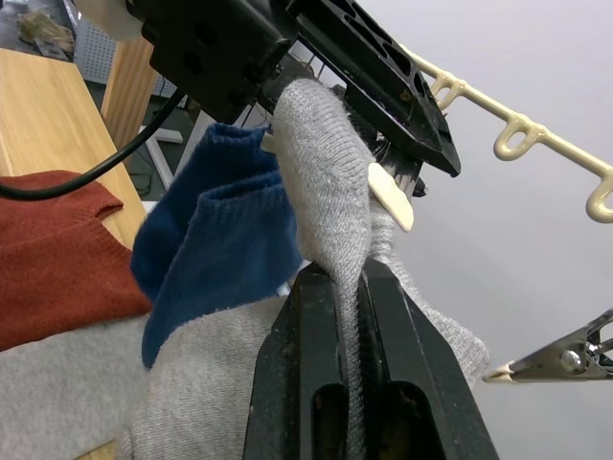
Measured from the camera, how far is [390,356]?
6.3 centimetres

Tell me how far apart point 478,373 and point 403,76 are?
0.279ft

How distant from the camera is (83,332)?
25.0cm

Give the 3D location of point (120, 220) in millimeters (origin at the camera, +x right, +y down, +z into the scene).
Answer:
(-174, -7, 346)

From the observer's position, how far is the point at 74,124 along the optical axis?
403 millimetres

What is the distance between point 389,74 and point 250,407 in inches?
3.80

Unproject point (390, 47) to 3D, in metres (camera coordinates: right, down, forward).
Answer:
(0.026, -0.057, 0.117)

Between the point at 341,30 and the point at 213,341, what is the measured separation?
9.5 centimetres

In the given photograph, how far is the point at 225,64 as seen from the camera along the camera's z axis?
0.098 meters

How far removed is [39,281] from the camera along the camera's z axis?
26.1cm

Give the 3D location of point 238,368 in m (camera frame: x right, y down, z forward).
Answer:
(-0.018, 0.036, 0.095)

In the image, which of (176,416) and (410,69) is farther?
(410,69)

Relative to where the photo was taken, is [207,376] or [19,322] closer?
[207,376]

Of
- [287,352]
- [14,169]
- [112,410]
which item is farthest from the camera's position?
[14,169]

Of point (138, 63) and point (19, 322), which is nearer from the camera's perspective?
point (19, 322)

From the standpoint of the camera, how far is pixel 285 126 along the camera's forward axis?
99 millimetres

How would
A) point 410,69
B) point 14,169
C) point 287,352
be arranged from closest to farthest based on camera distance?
point 287,352 → point 410,69 → point 14,169

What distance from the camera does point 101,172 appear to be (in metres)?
0.157

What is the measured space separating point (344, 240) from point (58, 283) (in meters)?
0.264

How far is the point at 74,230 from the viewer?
29.3 cm

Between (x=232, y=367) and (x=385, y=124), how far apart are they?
8.2 cm

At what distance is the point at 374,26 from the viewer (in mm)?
117
